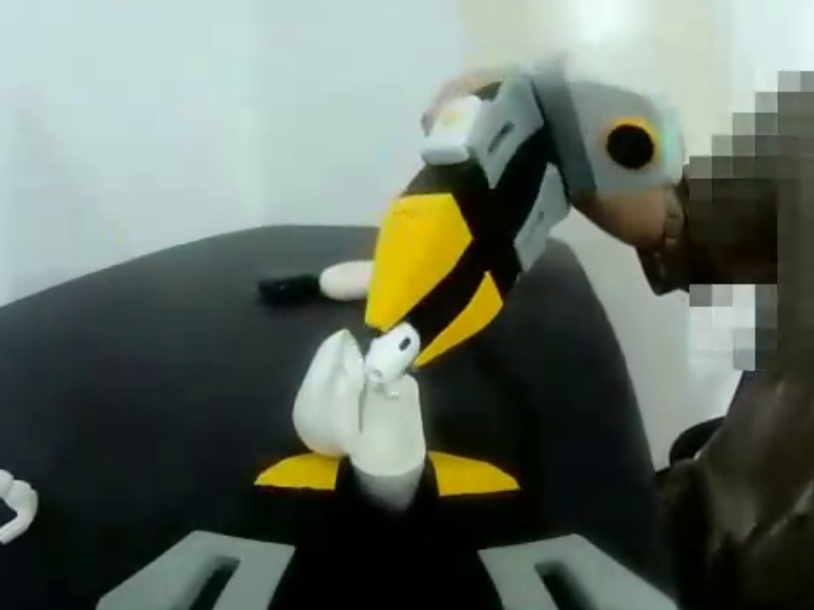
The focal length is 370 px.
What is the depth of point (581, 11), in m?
0.507
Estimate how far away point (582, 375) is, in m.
0.184
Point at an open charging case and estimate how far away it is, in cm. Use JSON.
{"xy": [352, 415], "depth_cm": 10.0}
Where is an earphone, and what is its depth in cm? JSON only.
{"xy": [392, 352], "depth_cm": 11.6}
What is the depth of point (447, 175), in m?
0.123
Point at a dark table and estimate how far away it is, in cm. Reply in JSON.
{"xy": [135, 357], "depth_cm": 20.6}
